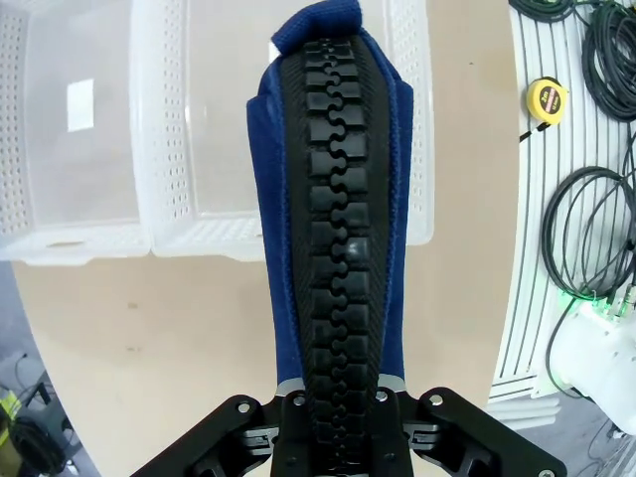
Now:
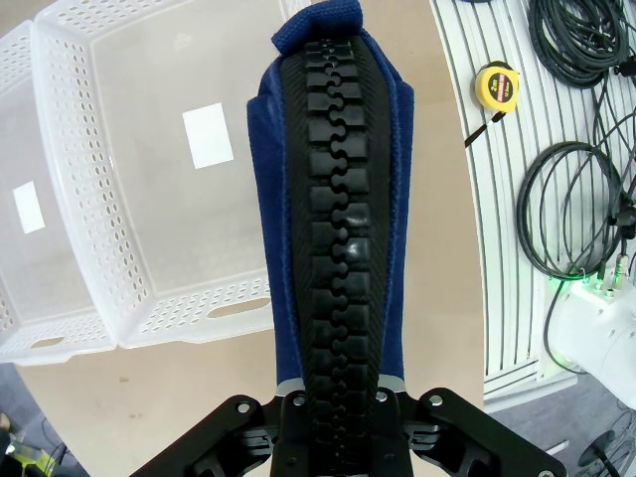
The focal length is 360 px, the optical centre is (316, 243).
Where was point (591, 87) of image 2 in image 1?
[628, 122]
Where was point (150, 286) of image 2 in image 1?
[193, 206]
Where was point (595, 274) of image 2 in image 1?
[605, 299]
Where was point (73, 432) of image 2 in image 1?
[60, 358]
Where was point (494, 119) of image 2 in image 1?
[539, 128]
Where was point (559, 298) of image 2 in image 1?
[568, 316]
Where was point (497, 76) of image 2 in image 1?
[548, 88]
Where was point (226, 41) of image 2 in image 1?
out of view
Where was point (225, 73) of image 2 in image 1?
hidden
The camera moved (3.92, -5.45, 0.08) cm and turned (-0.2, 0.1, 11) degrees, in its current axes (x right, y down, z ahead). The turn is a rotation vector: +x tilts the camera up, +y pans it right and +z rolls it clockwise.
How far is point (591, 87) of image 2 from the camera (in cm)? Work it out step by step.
Same point in image 1: (628, 122)
Lens distortion: too large to triangulate
Depth by eye ≈ 41.9 cm
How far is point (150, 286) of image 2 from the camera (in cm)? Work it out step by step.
Same point in image 1: (193, 206)
Lens distortion: too large to triangulate
Depth by eye ≈ 31.7 cm
